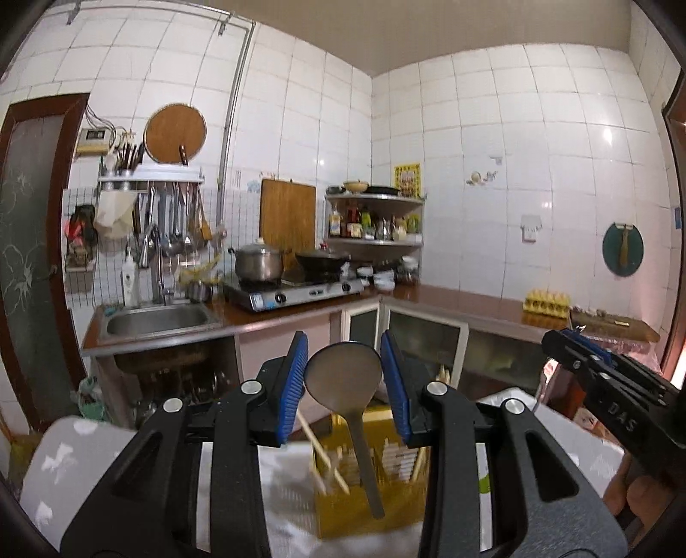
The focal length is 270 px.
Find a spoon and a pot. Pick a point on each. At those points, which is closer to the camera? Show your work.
Spoon: at (344, 372), depth ≈ 11.7 cm
Pot: at (258, 262), depth ≈ 119.4 cm
Depths: 11.7 < 119.4
Closer: spoon
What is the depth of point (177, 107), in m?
1.030
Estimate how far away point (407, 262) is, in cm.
193.9
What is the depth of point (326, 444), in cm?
25.5
